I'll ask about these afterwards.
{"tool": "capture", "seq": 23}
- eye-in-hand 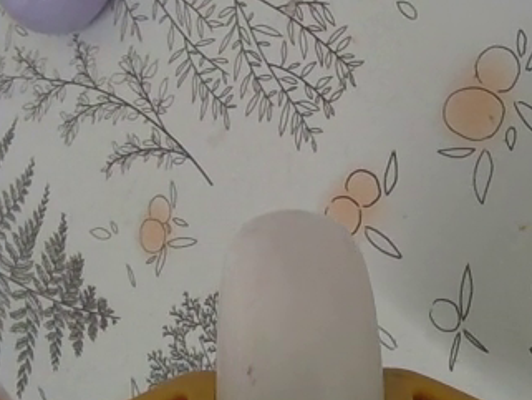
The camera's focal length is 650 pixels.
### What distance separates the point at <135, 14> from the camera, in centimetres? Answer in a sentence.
From the viewpoint of this photo, the point at <135, 14> is 19.4 cm away.

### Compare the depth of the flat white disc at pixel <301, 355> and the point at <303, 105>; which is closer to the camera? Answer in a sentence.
Of the flat white disc at pixel <301, 355> and the point at <303, 105>, the lower depth value goes to the flat white disc at pixel <301, 355>.

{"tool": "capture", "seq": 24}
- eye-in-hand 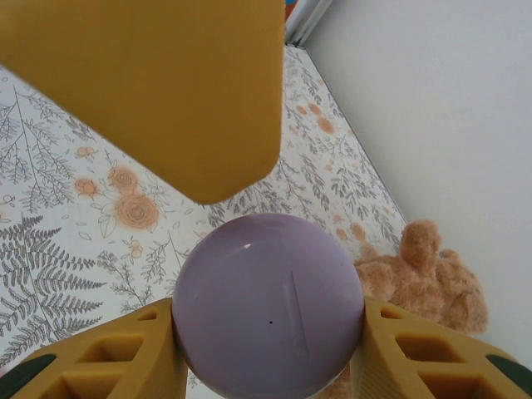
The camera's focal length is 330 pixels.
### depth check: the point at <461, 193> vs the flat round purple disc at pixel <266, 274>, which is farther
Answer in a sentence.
Between the point at <461, 193> and the flat round purple disc at pixel <266, 274>, the one lying at greater depth is the point at <461, 193>.

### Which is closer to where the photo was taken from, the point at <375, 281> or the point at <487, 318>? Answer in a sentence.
Looking at the point at <375, 281> and the point at <487, 318>, what sits nearer the lens is the point at <375, 281>.

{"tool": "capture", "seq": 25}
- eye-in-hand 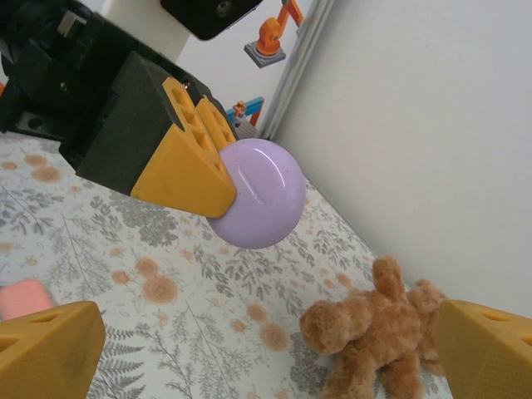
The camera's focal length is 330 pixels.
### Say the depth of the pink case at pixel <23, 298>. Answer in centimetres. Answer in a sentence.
Relative to the camera, the pink case at pixel <23, 298> sits at a depth of 36.3 cm.

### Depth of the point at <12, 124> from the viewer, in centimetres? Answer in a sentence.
The camera's distance to the point at <12, 124> comes out to 14.0 cm.

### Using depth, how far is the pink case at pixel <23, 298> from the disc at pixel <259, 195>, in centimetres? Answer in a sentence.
As the crow flies, the pink case at pixel <23, 298> to the disc at pixel <259, 195> is 36.7 cm.

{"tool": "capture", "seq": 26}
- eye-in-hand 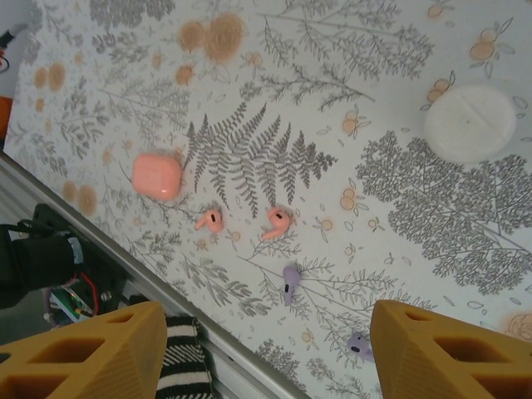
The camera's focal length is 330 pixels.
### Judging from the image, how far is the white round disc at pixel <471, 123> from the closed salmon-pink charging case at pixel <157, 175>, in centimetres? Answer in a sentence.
The 3D distance between the white round disc at pixel <471, 123> and the closed salmon-pink charging case at pixel <157, 175> comes to 27.1 cm.

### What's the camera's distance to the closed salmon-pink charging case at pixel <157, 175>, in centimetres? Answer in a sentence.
The range from the camera to the closed salmon-pink charging case at pixel <157, 175> is 33.0 cm.

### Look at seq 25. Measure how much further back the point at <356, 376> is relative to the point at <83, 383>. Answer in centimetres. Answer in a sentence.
The range offset of the point at <356, 376> beyond the point at <83, 383> is 30.3 cm.

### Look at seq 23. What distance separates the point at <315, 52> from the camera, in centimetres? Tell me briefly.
The depth of the point at <315, 52> is 15.5 cm.

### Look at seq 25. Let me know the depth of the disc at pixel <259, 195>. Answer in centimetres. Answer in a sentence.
Measured from the camera, the disc at pixel <259, 195> is 14.1 cm away.

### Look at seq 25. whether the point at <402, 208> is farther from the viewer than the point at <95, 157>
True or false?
True.

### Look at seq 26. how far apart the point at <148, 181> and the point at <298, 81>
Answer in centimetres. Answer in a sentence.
The distance from the point at <148, 181> to the point at <298, 81> is 17.9 cm.

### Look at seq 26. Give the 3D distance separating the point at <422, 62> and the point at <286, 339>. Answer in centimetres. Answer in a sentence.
Taking depth into account, the point at <422, 62> and the point at <286, 339> are 24.3 cm apart.

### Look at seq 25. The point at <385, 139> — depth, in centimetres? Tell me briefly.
The point at <385, 139> sits 72.1 cm from the camera.

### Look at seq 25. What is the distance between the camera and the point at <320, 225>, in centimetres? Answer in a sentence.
The distance from the camera to the point at <320, 225> is 71.0 cm.

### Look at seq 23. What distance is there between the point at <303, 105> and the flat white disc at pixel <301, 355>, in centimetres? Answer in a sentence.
A straight line from the point at <303, 105> to the flat white disc at pixel <301, 355> would be 9.2 cm long.

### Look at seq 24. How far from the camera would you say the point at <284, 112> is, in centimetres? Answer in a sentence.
In camera coordinates, the point at <284, 112> has a depth of 58.3 cm.

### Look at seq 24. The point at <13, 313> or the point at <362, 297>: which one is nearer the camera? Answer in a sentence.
Between the point at <13, 313> and the point at <362, 297>, the lens is nearest to the point at <362, 297>.

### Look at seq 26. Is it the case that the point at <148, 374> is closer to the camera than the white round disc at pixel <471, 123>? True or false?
True.

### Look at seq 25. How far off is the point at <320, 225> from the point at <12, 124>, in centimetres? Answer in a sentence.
The point at <320, 225> lies at a distance from the point at <12, 124> of about 62.0 cm.

